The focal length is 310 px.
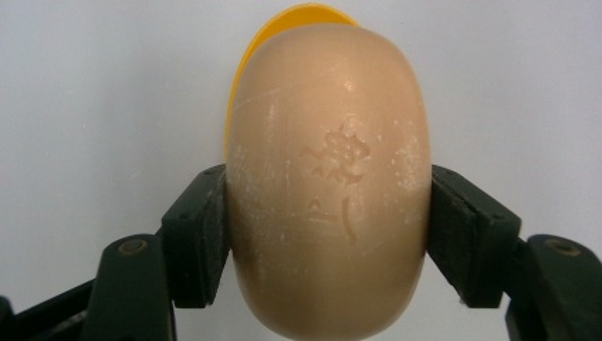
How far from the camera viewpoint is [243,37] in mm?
178

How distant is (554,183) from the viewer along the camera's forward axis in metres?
0.18

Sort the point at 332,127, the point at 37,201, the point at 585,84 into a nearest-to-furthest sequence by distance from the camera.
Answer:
the point at 332,127, the point at 37,201, the point at 585,84

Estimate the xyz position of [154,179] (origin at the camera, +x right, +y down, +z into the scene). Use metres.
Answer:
(-0.080, 0.005, 0.169)

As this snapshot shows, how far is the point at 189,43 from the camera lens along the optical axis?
0.577ft

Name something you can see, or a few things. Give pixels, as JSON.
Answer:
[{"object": "soap dish", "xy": [311, 13]}]

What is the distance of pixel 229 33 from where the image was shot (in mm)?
178

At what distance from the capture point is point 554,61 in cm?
19.1

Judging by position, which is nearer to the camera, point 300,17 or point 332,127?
point 332,127

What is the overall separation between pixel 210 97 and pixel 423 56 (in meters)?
0.13

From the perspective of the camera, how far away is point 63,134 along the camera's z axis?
16.7cm

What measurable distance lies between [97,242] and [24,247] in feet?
0.12

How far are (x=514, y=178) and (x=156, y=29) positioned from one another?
0.23 metres

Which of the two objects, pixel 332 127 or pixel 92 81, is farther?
pixel 92 81

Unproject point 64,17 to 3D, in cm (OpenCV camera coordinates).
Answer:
(-13.2, -8.5, 17.2)

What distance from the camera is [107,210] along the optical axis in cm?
16.6

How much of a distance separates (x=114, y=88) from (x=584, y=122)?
28.0 centimetres

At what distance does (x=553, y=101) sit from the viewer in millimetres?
189
